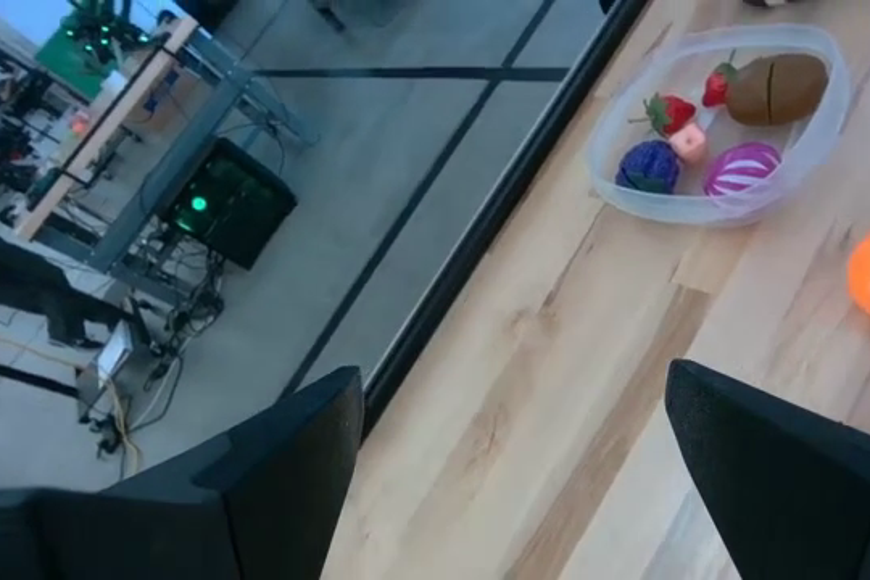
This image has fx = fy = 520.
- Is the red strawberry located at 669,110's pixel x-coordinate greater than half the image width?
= yes
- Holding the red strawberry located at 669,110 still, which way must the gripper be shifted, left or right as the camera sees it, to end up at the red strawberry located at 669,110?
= right
